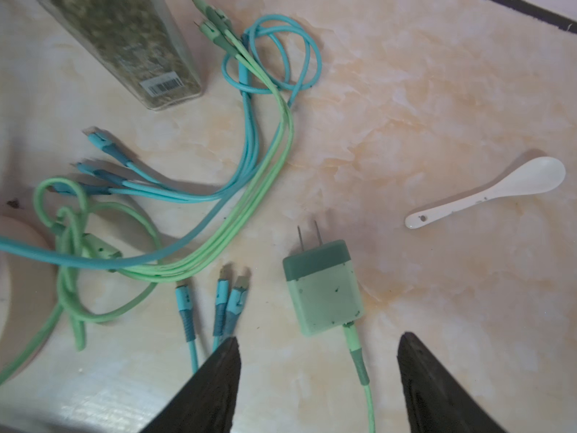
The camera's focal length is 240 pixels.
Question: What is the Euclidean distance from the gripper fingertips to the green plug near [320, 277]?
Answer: ~5.1 cm

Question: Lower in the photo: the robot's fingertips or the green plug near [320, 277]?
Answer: the robot's fingertips

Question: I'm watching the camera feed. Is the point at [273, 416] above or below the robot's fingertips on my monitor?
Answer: below

